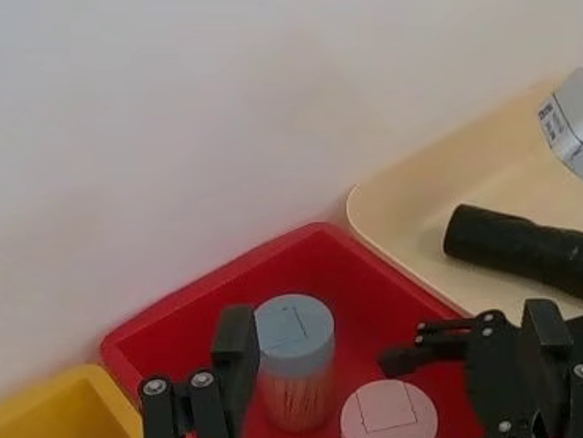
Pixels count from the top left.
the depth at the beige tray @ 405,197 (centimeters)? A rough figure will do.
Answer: ~53cm
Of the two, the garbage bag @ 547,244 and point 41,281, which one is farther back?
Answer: The garbage bag @ 547,244
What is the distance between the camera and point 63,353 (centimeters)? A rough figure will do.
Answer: ~37cm
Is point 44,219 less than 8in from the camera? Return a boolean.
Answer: False
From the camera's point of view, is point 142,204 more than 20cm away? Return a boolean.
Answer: True
